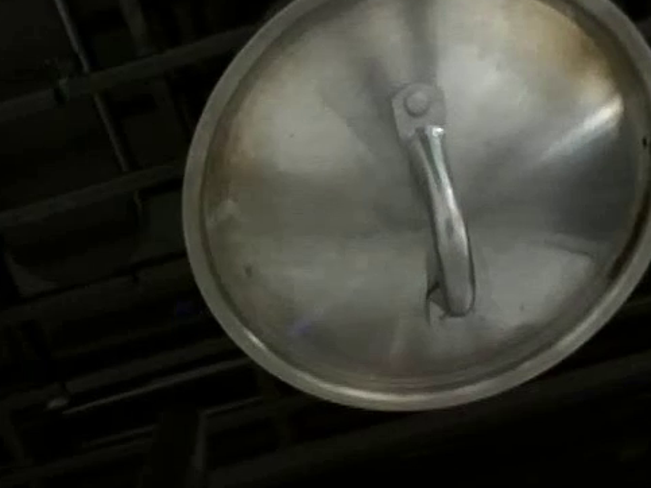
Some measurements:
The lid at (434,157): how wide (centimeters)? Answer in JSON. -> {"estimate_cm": 18.8}
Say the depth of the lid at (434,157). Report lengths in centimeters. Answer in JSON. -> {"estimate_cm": 35.3}
